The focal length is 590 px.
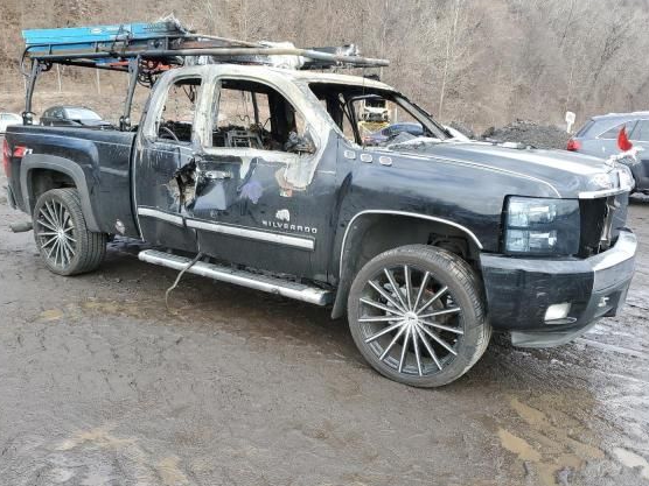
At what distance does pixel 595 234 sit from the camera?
3.54 m

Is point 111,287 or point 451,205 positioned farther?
point 111,287

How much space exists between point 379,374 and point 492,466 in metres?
1.04

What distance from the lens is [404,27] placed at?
39764 mm

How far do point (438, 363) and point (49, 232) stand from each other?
4.10m

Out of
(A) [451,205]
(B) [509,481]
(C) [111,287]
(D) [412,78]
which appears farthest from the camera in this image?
(D) [412,78]

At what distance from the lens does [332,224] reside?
3.88 metres

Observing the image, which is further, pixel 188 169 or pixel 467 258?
pixel 188 169

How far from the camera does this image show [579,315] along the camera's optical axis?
3.37 meters

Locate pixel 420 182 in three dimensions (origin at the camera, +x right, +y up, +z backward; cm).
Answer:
(57, 36, -354)

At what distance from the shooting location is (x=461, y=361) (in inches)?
139

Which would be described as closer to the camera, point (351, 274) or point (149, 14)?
point (351, 274)

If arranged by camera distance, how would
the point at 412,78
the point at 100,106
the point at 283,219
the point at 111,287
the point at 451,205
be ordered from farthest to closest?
the point at 412,78
the point at 100,106
the point at 111,287
the point at 283,219
the point at 451,205

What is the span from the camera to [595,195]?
341cm

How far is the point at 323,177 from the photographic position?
389 centimetres

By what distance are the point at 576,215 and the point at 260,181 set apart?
203 cm

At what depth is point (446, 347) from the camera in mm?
3575

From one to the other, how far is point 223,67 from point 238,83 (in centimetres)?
26

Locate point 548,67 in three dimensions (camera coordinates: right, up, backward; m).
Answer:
(22.38, 17.68, -59.70)

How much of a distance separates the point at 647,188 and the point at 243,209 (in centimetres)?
937

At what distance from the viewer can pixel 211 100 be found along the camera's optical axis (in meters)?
4.48

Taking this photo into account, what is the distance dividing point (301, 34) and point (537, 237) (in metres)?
44.1

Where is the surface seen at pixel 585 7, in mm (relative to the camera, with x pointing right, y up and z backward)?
(28243, 25561, -64573)
